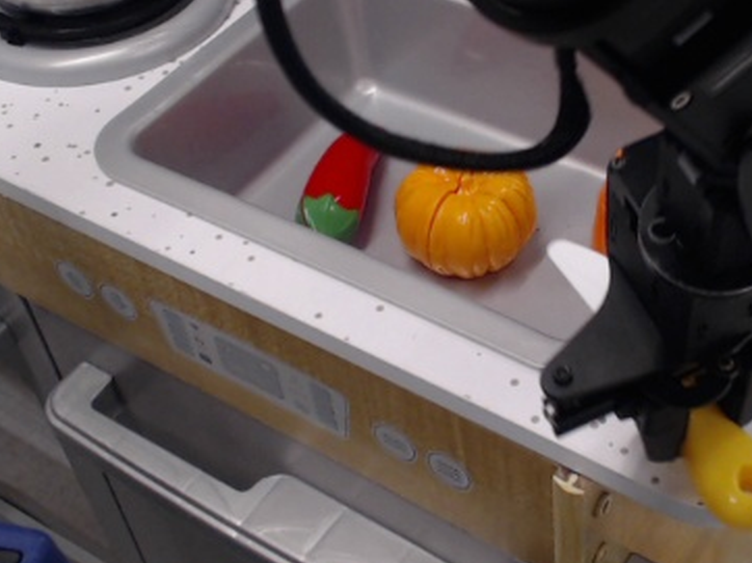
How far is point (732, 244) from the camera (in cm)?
30.8
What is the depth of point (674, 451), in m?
0.403
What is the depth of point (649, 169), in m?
0.341
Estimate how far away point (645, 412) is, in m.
0.367
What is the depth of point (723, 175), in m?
0.295
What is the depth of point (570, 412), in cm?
36.7
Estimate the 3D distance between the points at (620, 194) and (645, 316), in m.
0.041
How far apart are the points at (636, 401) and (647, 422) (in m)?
0.007
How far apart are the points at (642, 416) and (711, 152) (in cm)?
10.3
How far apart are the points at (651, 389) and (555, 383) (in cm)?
3.1
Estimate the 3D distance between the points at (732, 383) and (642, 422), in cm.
4.4
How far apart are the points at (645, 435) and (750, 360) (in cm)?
3.9
